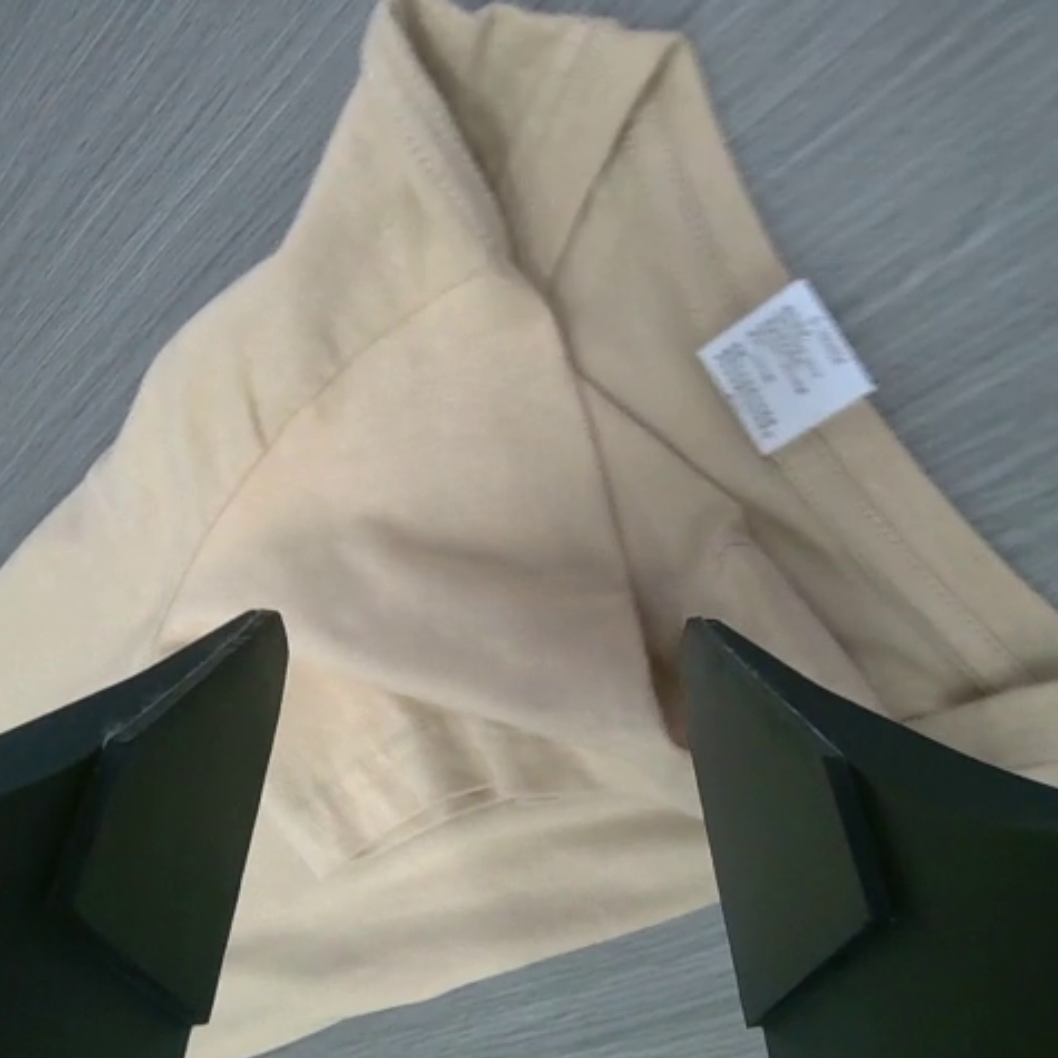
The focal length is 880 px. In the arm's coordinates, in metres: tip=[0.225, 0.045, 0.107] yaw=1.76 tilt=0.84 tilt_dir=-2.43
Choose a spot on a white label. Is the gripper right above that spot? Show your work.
White label: at (785, 364)
Where the gripper would land: (655, 548)
Gap right in the image ≈ 0.031 m
Gap up in the image ≈ 0.048 m
Image right, in the arm's axes = (cos(yaw), sin(yaw)) = (cos(1.76), sin(1.76)) = (-0.188, 0.982)
Image up, in the arm's axes = (-sin(yaw), cos(yaw)) = (-0.982, -0.188)
Move = gap right × image right + gap up × image up = 0.031 × (-0.188, 0.982) + 0.048 × (-0.982, -0.188) = (-0.053, 0.021) m
Target = tip + move = (0.225, 0.045) + (-0.053, 0.021) = (0.172, 0.066) m
Distance to move = √((-0.053)² + 0.021²) = 0.057 m
Lined up (within 0.02 m)? 0.057 ≥ 0.02, so no
